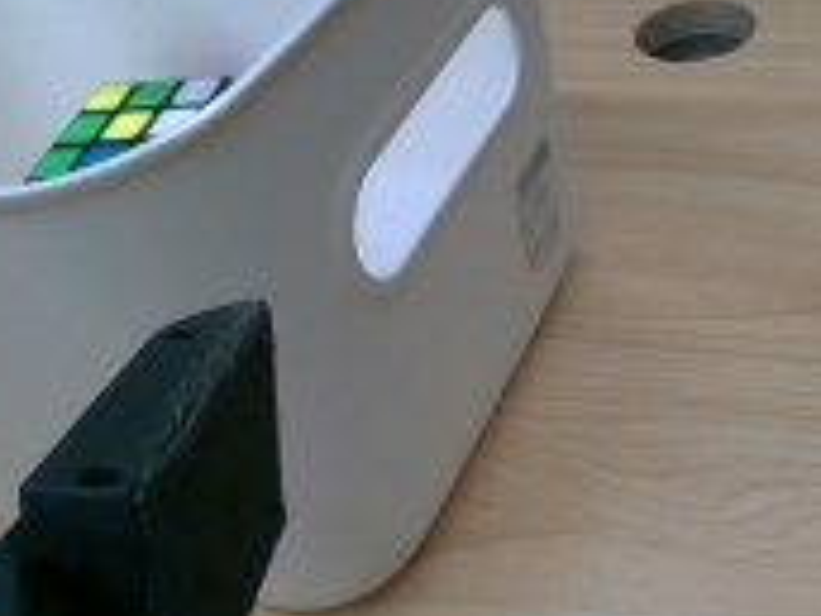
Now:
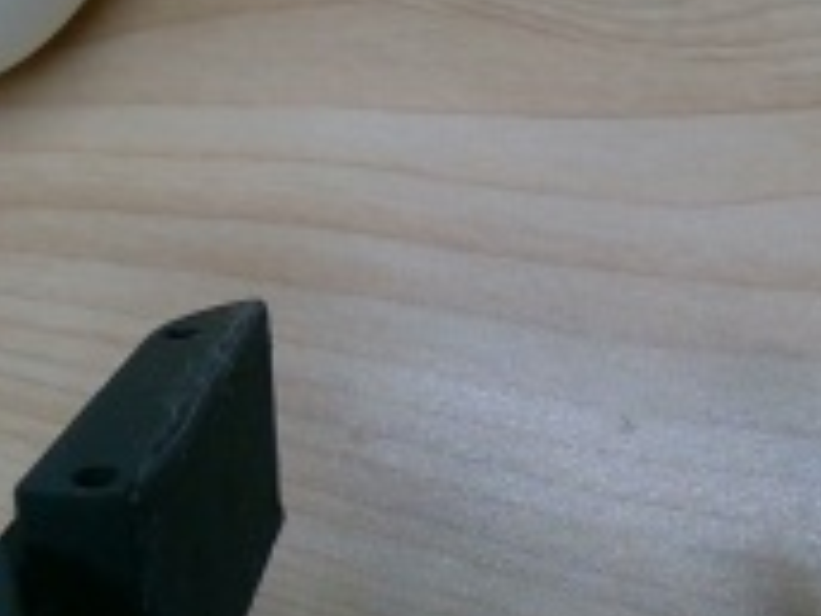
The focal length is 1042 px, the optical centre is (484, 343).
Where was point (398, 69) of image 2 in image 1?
[608, 583]
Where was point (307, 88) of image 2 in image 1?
[553, 595]
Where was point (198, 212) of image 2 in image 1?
out of view
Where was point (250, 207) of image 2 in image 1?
out of view
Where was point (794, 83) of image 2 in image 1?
out of view
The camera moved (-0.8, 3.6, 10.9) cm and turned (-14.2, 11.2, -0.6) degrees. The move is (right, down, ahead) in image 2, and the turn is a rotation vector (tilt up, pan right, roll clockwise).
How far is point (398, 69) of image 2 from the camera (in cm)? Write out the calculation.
In image 1: (608, 583)
Lens distortion: small
Without the rotation = (608, 583) rotated by (14.2, -11.2, 0.6) degrees = (401, 320)
Shift in y = 320 - 69 = 251 px
Pixels from centre = 320 - 343 = -23 px
Depth = (focal length * move down - pixels from centre * move ahead) / shift = (1042 * 3.6 - (-23) * 10.9) / 251 = (3751.2 - (-250.7)) / 251 = 4001.9 / 251 = 15.9 cm
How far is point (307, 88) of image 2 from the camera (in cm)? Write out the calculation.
In image 1: (553, 595)
Lens distortion: small
Without the rotation = (553, 595) rotated by (14.2, -11.2, 0.6) degrees = (347, 332)
Shift in y = 332 - 88 = 244 px
Pixels from centre = 332 - 343 = -11 px
Depth = (focal length * move down - pixels from centre * move ahead) / shift = (1042 * 3.6 - (-11) * 10.9) / 244 = (3751.2 - (-119.9)) / 244 = 3871.1 / 244 = 15.9 cm
